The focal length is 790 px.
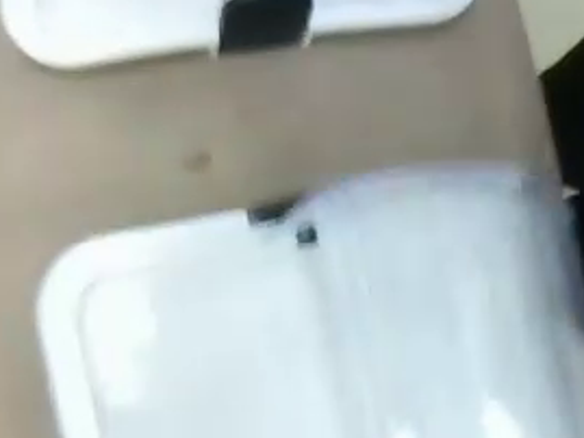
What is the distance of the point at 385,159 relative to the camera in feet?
1.63

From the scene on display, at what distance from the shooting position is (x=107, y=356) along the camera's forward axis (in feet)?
1.45

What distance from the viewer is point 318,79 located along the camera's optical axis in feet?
1.63

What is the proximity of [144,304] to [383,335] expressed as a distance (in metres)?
0.14

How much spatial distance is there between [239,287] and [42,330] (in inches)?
4.65

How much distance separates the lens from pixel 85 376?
424 mm

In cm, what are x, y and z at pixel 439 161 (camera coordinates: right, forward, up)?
(9.5, 50.1, 3.8)

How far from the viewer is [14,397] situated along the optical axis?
437 mm

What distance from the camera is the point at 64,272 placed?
0.43m

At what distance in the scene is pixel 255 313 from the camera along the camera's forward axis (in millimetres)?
461

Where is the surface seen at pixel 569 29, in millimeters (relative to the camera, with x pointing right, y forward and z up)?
(582, 1576, 416)

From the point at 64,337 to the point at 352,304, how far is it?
17.2 cm

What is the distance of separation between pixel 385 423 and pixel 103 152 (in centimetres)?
23.8

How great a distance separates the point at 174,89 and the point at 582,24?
52.81 inches

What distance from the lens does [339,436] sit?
1.500ft

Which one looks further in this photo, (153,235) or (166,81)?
(166,81)

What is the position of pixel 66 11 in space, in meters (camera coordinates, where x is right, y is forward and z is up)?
(-0.142, 0.468, 0.130)

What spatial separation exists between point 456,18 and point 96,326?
1.014ft

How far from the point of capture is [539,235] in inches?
19.35
